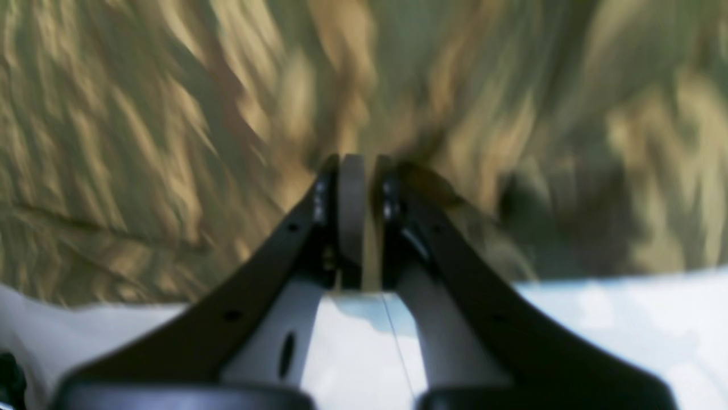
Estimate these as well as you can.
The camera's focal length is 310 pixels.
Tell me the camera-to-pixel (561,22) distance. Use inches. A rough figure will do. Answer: 4
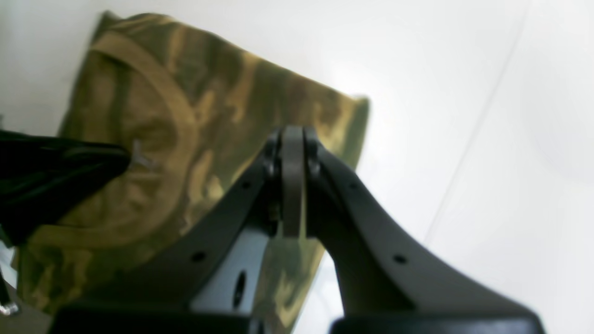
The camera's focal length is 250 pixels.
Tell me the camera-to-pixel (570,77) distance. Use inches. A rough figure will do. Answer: 10
